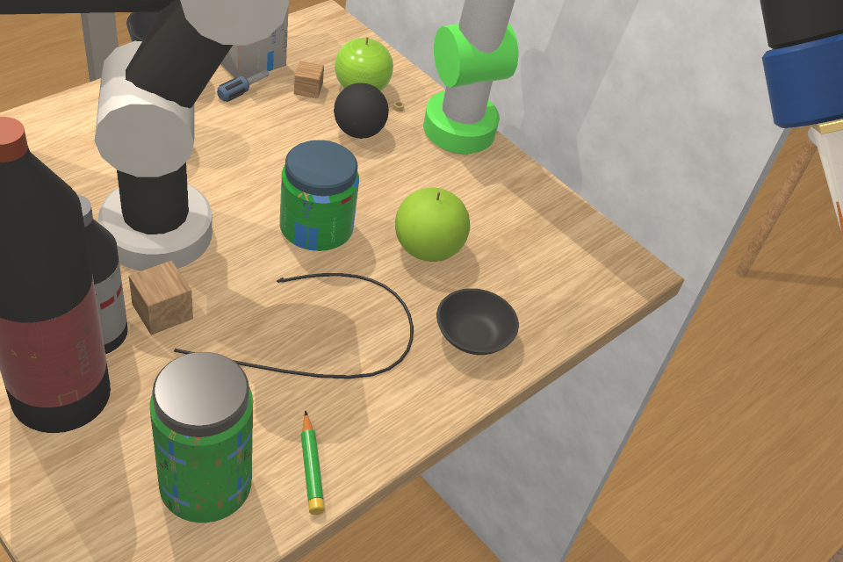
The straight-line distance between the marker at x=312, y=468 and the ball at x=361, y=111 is 0.47 m.
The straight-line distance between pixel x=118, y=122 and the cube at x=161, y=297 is 0.17 m.
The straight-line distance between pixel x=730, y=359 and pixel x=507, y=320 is 1.38 m.
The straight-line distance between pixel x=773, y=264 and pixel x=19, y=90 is 1.98 m.
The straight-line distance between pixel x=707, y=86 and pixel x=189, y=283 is 0.58 m.
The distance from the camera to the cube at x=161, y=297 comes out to 0.94 m.
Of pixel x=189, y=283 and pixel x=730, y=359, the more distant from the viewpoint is pixel x=730, y=359.
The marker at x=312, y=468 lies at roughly 0.88 m from the camera.
